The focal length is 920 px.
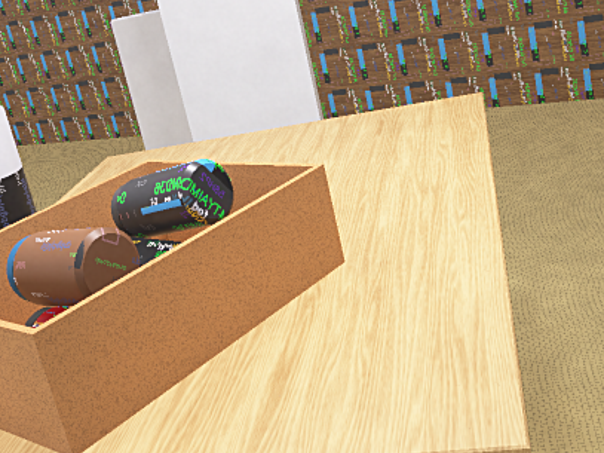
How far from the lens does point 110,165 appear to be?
5.698 ft

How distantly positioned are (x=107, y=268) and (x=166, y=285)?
0.203ft

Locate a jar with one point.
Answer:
[174,199]

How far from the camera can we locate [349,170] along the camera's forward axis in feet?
4.546

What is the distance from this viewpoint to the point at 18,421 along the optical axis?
0.827 metres

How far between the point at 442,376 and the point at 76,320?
1.030 ft

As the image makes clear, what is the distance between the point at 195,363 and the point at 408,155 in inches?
24.28

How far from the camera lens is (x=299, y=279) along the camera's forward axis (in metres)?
1.000

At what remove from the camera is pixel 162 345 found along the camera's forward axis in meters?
0.854

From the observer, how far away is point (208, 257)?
2.928 feet

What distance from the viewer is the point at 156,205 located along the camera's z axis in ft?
3.234

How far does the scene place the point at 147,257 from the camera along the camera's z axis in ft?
3.335

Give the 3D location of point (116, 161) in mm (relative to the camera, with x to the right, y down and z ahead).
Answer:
(-359, -126, 1760)

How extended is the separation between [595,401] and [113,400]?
1211 mm

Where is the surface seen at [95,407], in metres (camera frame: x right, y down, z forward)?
(-0.180, 0.158, 0.800)
